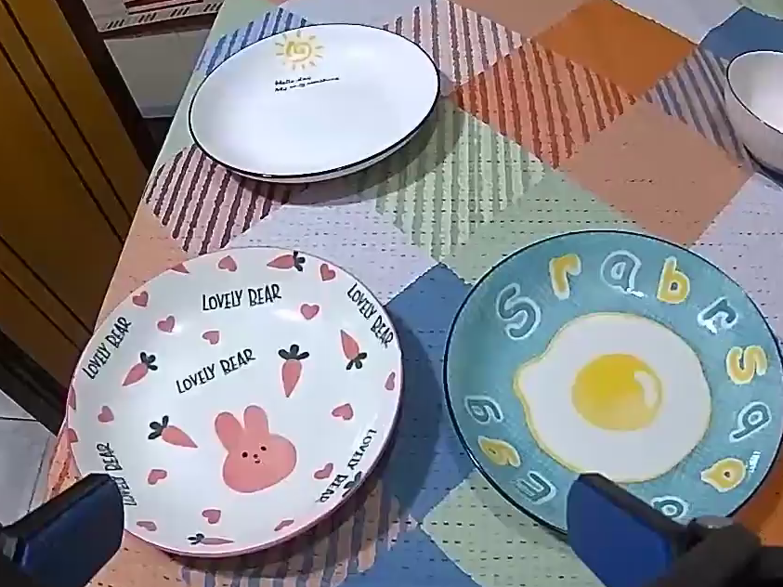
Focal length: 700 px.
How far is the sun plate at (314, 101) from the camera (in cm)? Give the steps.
Real size ≈ 20.4 cm
Edges: (191, 131), (439, 74)
Apparent size = √((439 − 191)² + (131 − 74)²) = 254 px
Depth = focal length × real size ÷ apparent size = 700 × 20.4 ÷ 254 = 56.2 cm
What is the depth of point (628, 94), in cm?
53.5
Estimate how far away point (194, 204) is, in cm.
52.7
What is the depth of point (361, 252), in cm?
47.7
